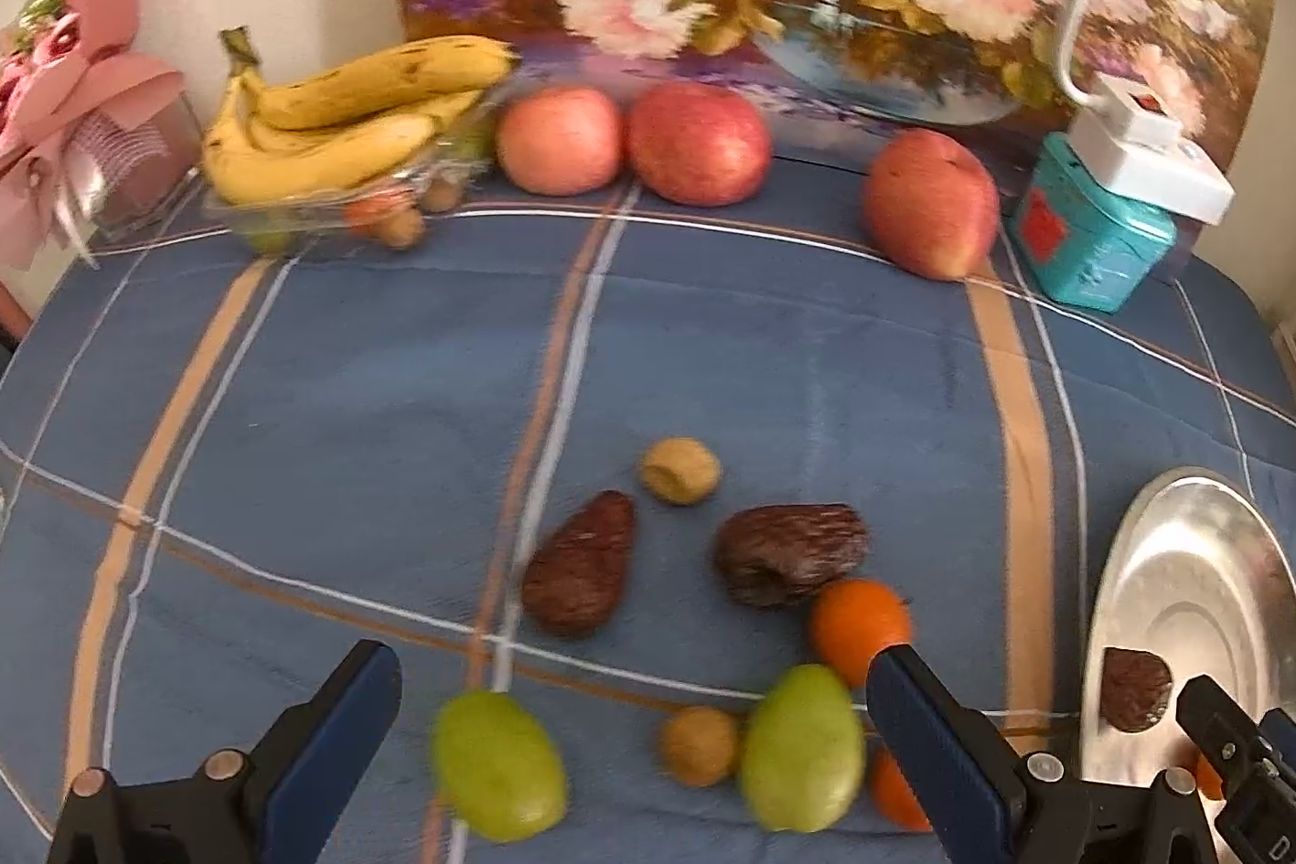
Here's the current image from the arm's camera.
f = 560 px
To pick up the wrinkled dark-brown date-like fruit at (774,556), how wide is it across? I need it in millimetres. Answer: 31 millimetres
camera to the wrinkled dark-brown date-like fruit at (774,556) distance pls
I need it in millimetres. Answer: 163 millimetres
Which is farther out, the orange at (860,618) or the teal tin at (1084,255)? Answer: the teal tin
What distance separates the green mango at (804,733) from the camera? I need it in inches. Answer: 6 inches
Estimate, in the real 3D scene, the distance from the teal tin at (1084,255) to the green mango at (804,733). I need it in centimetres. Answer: 28 centimetres
